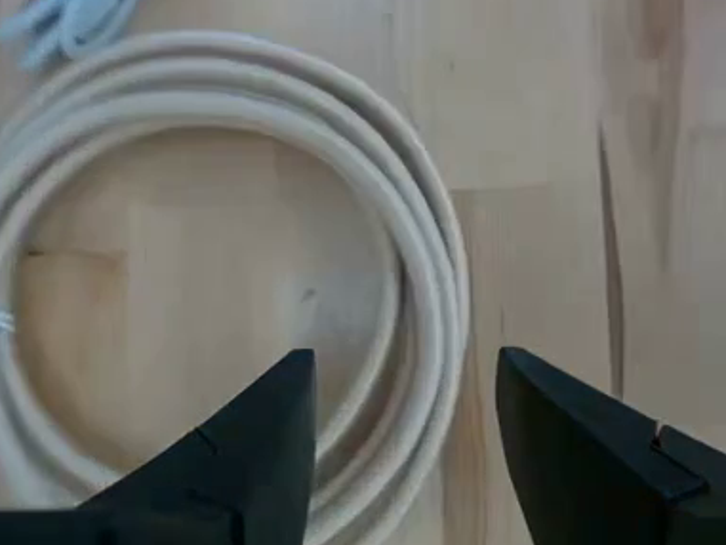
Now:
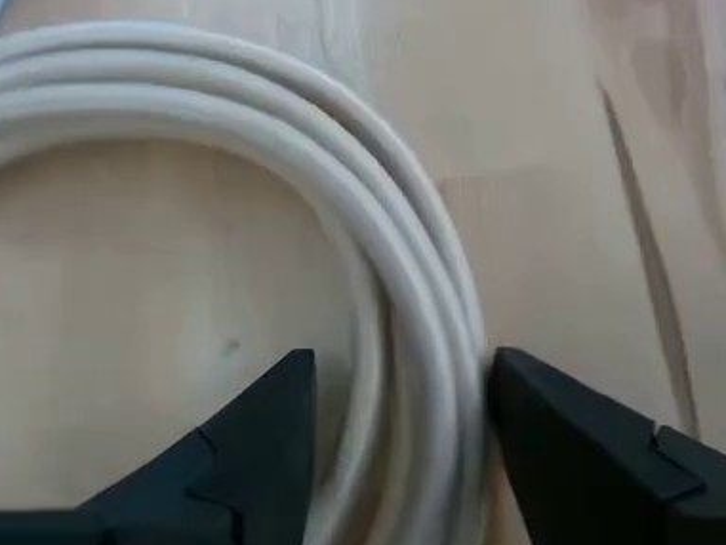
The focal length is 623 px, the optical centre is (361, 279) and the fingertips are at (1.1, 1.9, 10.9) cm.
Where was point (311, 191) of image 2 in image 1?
[355, 185]
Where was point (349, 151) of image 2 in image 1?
[385, 160]
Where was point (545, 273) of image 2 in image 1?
[534, 268]
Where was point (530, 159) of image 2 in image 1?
[537, 179]
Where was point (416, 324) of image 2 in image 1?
[421, 295]
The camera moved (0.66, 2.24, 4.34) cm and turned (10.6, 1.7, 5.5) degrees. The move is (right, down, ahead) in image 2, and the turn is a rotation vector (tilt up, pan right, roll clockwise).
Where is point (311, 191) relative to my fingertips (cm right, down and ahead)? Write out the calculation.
In image 1: (355, 185)
Lens distortion: small
With the camera's turn undone = (355, 185) rotated by (-10.6, -1.7, -5.5) degrees = (333, 303)
Shift in y = 303 - 191 = 112 px
Pixels from centre = 303 - 279 = 24 px
Depth = (focal length * move down - pixels from centre * move ahead) / shift = (623 * 2.24 - 24 * 4.34) / 112 = (1395.52 - 104.16) / 112 = 1291.36 / 112 = 11.5 cm
Right of the camera = (x - centre x) * depth / focal length = (311 - 361) * 11.5 / 623 = -0.9 cm
Down from the camera = (y - centre y) * depth / focal length = (191 - 279) * 11.5 / 623 = -1.6 cm
From the fingertips = (right, down, depth) - fingertips = (-0.9, -1.6, 11.5) - (1.1, 1.9, 10.9) = (-2.0, -3.5, 0.6) cm
Would the fingertips close on that exact spot? no
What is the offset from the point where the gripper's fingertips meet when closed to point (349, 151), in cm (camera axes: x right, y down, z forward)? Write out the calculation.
In image 1: (385, 160)
Lens distortion: small
With the camera's turn undone = (385, 160) rotated by (-10.6, -1.7, -5.5) degrees = (360, 276)
Shift in y = 276 - 151 = 125 px
Pixels from centre = 276 - 279 = -3 px
Depth = (focal length * move down - pixels from centre * move ahead) / shift = (623 * 2.24 - (-3) * 4.34) / 125 = (1395.52 - (-13.02)) / 125 = 1408.54 / 125 = 11.3 cm
Right of the camera = (x - centre x) * depth / focal length = (349 - 361) * 11.3 / 623 = -0.2 cm
Down from the camera = (y - centre y) * depth / focal length = (151 - 279) * 11.3 / 623 = -2.3 cm
From the fingertips = (right, down, depth) - fingertips = (-0.2, -2.3, 11.3) - (1.1, 1.9, 10.9) = (-1.3, -4.2, 0.4) cm
Would the fingertips close on that exact spot? no
